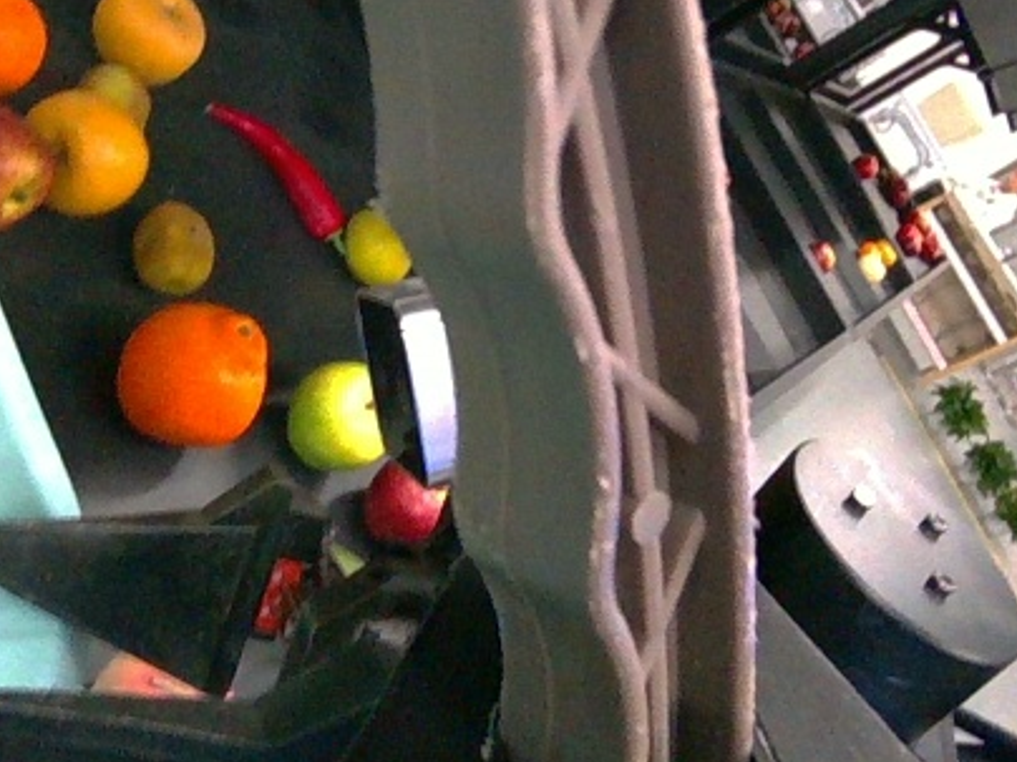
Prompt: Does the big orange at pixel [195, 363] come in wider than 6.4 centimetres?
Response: Yes

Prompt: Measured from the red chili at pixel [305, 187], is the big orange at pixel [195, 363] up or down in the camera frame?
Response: Down

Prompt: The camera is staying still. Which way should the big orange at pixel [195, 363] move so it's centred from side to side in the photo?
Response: Right

